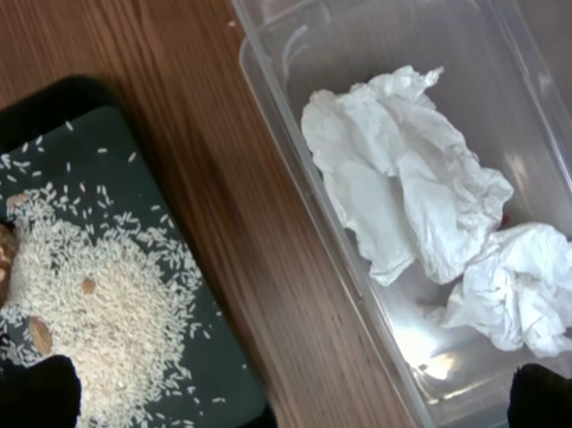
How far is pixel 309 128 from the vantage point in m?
0.254

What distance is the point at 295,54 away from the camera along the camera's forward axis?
31.9cm

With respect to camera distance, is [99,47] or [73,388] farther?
[99,47]

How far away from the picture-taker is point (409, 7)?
1.048ft

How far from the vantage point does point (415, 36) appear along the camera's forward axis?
12.63 inches

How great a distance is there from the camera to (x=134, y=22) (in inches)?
12.74

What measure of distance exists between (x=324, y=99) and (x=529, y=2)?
177 millimetres

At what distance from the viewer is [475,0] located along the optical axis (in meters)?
0.320

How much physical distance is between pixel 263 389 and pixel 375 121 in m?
0.206

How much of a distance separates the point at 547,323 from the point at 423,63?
196 millimetres

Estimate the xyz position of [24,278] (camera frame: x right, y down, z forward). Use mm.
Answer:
(-185, 46, 322)

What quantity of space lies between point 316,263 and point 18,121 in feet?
0.718

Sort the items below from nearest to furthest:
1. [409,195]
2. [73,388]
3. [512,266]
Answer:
[73,388]
[409,195]
[512,266]

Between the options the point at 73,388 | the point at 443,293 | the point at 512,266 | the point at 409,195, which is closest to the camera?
the point at 73,388

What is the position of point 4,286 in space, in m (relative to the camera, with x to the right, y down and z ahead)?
(-0.195, 0.051, 0.315)

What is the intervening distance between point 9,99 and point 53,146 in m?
0.048

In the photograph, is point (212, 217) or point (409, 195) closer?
point (409, 195)

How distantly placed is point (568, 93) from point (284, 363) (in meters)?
0.275

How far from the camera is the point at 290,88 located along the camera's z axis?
0.322 m

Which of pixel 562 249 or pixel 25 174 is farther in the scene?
pixel 25 174

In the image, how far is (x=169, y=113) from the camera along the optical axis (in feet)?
1.062

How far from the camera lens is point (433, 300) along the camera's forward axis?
0.320 m

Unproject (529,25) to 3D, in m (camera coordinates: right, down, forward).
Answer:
(0.170, -0.132, 0.312)
